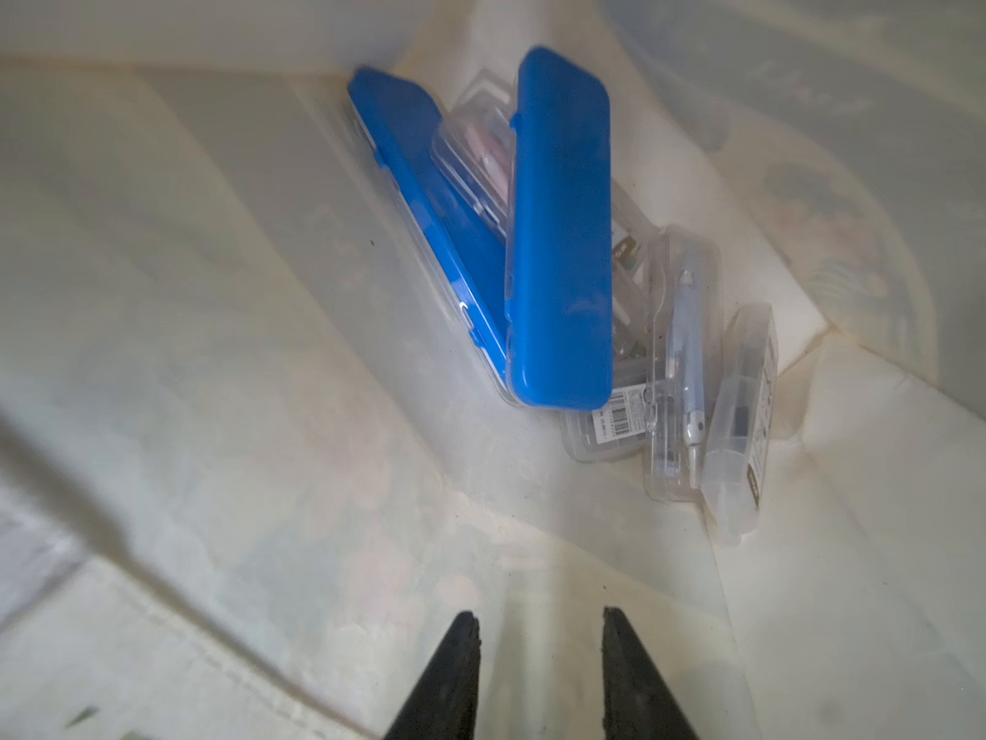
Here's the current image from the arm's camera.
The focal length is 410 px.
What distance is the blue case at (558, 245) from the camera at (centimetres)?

19.1 centimetres

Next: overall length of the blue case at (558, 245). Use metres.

0.157 metres

